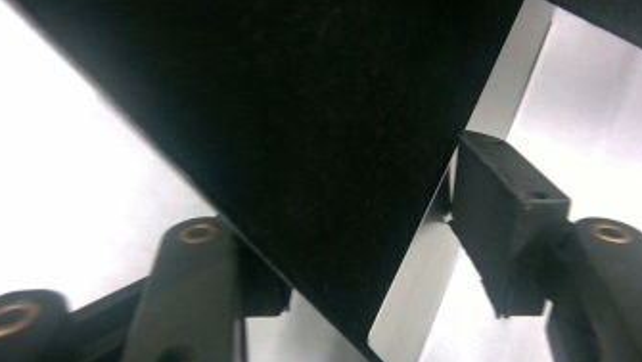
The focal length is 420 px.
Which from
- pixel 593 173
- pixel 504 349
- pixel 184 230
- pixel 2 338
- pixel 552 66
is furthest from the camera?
pixel 552 66

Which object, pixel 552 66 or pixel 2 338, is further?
pixel 552 66

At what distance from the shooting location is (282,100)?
82mm

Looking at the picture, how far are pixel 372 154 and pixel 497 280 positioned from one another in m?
0.036

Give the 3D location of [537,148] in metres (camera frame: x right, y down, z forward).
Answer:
(0.076, -0.011, 0.139)

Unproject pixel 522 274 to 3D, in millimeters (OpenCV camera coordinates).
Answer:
(38, 18, 75)

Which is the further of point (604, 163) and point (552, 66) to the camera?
point (552, 66)

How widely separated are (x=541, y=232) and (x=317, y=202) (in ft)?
0.137

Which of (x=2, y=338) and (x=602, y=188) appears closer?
(x=2, y=338)

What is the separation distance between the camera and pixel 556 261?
0.071 m

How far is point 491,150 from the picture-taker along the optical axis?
0.093 meters

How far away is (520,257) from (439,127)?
3.7cm

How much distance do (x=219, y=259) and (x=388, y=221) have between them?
37mm

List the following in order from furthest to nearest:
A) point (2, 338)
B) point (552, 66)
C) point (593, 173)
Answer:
point (552, 66) > point (593, 173) > point (2, 338)

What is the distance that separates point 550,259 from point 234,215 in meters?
0.057

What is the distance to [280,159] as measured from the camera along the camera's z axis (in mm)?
83

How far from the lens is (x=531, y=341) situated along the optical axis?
0.113 metres

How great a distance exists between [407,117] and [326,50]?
1.05 inches

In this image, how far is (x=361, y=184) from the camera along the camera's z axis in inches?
3.35

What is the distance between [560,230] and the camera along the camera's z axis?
0.240ft

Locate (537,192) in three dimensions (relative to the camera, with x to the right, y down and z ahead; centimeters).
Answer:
(4.0, 0.2, 7.4)

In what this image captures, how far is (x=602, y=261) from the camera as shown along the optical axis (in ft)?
0.204

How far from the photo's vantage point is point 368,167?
0.086 m
